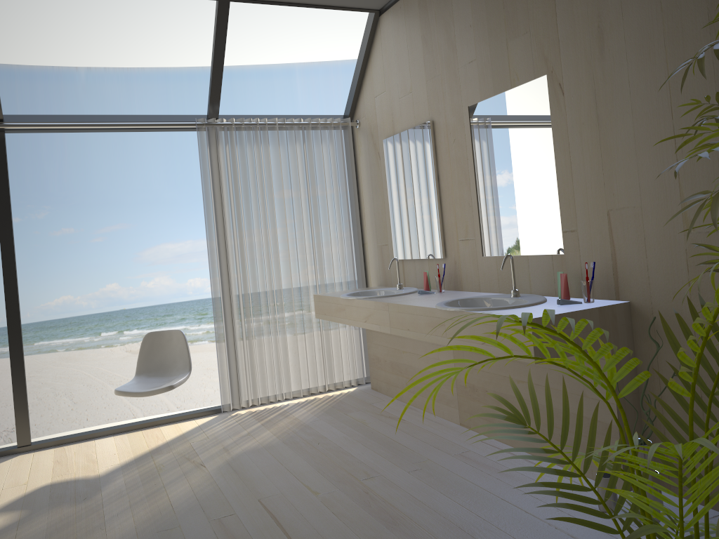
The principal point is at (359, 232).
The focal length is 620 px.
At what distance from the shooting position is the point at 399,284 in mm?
4157

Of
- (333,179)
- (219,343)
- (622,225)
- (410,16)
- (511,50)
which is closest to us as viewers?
(622,225)

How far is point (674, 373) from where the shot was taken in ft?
8.03

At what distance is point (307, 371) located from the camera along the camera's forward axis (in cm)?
460

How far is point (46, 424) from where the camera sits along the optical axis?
13.0 m

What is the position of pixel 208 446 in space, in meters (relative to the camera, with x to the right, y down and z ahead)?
(-0.90, 1.28, 3.71)

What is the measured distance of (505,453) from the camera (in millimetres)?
3131

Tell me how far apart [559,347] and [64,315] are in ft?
45.8

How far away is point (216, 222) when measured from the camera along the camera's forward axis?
14.6 feet

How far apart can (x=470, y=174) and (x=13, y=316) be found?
9.82 feet

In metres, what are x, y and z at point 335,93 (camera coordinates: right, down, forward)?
(-0.58, -3.34, 14.98)

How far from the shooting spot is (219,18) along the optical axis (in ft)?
13.3

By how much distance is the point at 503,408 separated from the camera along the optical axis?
128 inches

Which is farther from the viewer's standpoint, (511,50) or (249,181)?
(249,181)

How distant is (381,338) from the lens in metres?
4.51

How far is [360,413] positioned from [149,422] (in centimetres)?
145

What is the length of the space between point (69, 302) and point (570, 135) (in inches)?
507

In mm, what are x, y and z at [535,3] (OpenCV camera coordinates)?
(849, -1106, 2999)

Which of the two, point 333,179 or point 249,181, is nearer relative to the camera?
point 249,181

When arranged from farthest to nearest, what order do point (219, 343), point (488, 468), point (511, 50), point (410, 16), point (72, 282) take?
point (72, 282) → point (219, 343) → point (410, 16) → point (511, 50) → point (488, 468)

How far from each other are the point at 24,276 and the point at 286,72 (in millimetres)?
7322

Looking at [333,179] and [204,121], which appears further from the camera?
[333,179]

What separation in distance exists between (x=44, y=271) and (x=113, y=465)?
435 inches
